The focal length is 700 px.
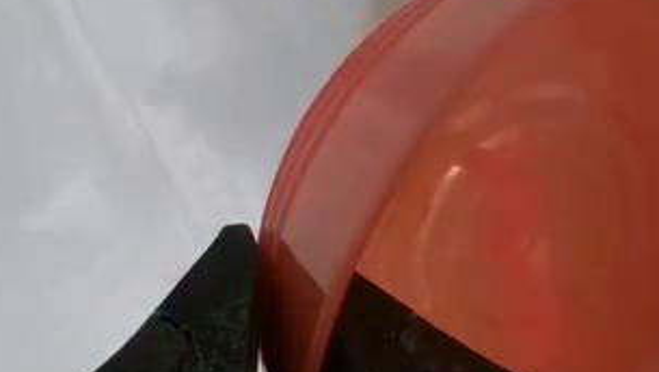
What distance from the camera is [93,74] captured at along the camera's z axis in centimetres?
37.8

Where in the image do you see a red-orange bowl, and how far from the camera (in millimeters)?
(582, 176), 146 millimeters

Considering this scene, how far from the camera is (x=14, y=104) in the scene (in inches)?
15.11

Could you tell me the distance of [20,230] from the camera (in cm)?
37.2

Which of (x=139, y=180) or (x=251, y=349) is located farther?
(x=139, y=180)

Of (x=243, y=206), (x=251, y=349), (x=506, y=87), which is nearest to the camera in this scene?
(x=251, y=349)

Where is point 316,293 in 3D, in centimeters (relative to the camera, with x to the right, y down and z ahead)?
(-0.2, 1.2, 8.2)

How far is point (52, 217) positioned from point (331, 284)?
32.5cm

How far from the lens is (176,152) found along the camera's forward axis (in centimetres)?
36.4

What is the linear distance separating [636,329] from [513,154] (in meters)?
0.044

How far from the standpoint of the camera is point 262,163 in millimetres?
356

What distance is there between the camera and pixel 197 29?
372 mm

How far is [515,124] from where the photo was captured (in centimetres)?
14.0

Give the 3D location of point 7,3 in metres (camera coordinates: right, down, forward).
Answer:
(-0.196, -0.111, 0.394)

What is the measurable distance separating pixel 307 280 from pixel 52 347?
32.0 centimetres

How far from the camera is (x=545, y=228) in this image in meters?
0.148

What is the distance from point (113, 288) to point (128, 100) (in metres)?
0.102

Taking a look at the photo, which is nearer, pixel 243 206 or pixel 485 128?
pixel 485 128
